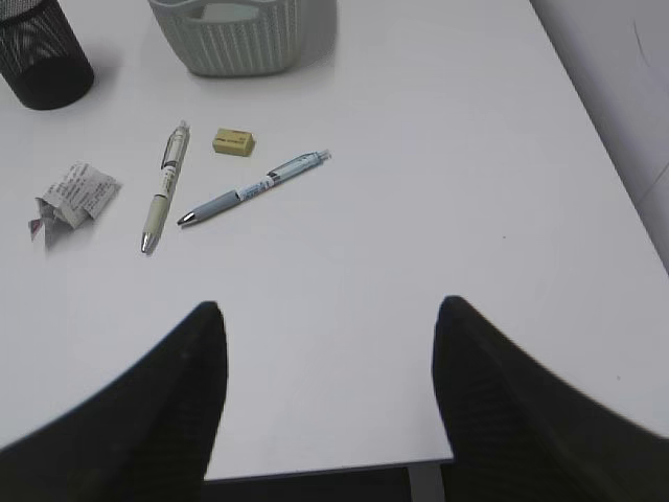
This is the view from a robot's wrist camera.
Relative to the gripper in the camera image, which side does the yellow eraser block located at (228, 141) leave unoccupied, right or left? Return JSON. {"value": "right"}
Seen from the wrist camera, should the robot steer its gripper right or left to approach the white pen located at (178, 143)? Return JSON. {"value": "left"}
If I add a logo on one half, which half makes it overlap the white pen located at (178, 143), left or right? Return JSON. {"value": "left"}
Would the yellow eraser block located at (228, 141) have to move rightward in the picture to reach its centre? Return JSON. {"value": "yes"}
Ignoring the half of the frame that the basket located at (220, 37) is in, which half remains to look at, right or left? Return JSON. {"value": "right"}
